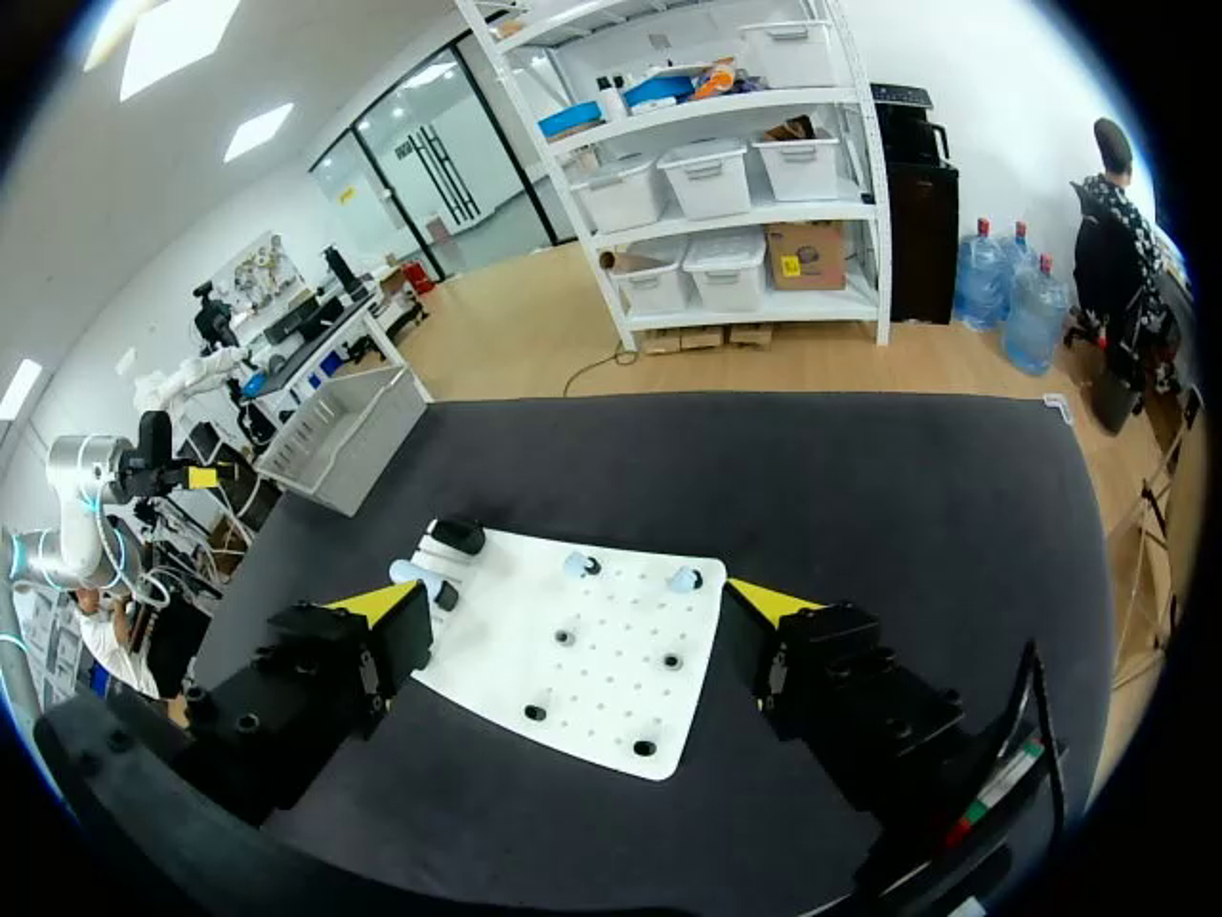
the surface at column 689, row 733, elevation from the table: 0.000 meters
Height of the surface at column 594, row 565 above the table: 0.016 meters
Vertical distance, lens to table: 0.271 meters
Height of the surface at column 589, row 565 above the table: 0.018 meters
